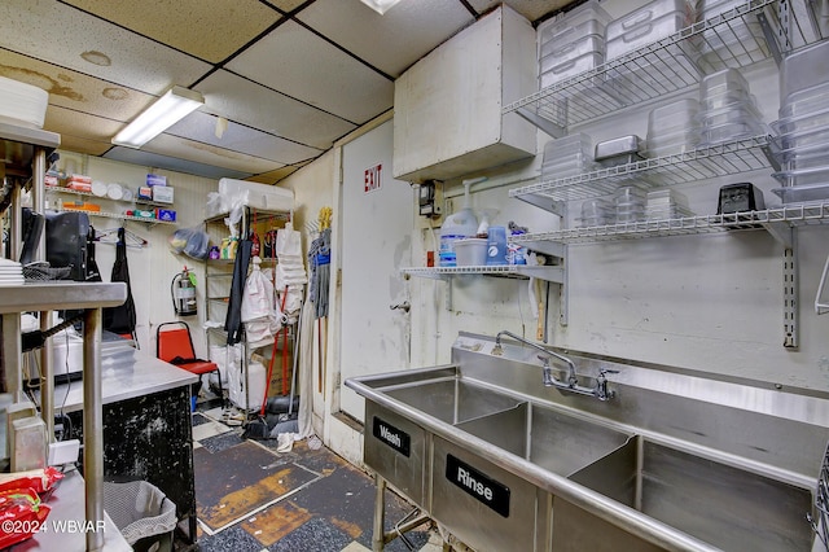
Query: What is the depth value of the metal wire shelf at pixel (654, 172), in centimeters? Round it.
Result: The depth is 134 cm.
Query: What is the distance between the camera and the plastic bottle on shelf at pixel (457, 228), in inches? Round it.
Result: Around 73 in.
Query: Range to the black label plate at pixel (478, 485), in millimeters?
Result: Maybe 1197 mm.
